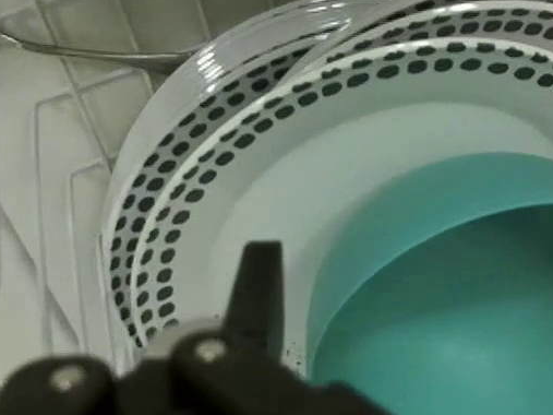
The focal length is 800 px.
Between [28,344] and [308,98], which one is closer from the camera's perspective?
[308,98]

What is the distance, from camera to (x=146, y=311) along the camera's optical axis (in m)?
0.37

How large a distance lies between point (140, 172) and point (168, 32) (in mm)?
72

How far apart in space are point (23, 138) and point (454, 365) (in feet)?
0.80

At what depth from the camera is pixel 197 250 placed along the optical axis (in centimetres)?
35.7

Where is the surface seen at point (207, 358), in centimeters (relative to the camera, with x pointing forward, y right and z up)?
(11.5, -0.9, -2.1)

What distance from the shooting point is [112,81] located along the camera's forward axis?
39.6 centimetres

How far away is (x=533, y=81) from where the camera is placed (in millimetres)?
328

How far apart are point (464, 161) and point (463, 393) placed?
0.13 metres

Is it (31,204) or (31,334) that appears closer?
(31,204)

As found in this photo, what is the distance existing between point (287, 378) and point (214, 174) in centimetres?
22.5

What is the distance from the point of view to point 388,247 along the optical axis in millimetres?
305

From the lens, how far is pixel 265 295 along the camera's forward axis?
13.5cm

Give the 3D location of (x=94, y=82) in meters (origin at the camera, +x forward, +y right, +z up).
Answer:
(0.392, -0.087, 0.060)

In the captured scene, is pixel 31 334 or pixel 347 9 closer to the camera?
pixel 347 9

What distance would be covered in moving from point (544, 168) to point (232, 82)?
13.7 cm

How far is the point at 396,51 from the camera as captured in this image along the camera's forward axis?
0.30m

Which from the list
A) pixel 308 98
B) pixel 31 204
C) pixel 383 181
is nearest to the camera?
pixel 308 98

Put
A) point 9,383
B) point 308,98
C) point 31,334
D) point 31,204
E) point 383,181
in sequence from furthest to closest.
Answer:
point 31,334, point 31,204, point 383,181, point 308,98, point 9,383

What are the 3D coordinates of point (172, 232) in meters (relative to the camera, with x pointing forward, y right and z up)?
(0.342, -0.043, -0.010)

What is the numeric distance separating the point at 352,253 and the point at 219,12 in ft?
0.46

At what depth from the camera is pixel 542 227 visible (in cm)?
37.1

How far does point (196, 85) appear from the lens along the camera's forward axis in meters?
0.36
